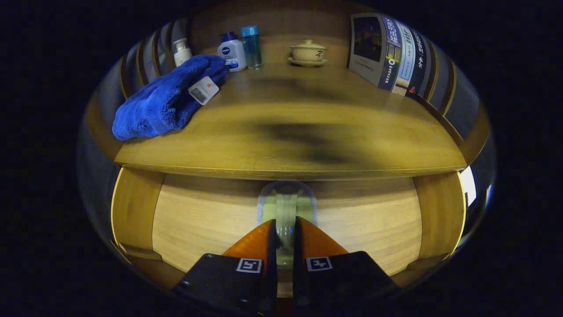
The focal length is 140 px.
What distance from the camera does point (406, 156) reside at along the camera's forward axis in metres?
0.09

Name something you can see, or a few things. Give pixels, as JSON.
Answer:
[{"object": "lidded ceramic cup", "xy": [308, 53]}, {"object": "pale green drawer handle", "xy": [285, 207]}, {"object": "tabletop", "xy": [308, 149]}, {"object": "plush blue towel", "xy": [162, 101]}]

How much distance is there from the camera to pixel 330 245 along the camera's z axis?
0.07 m
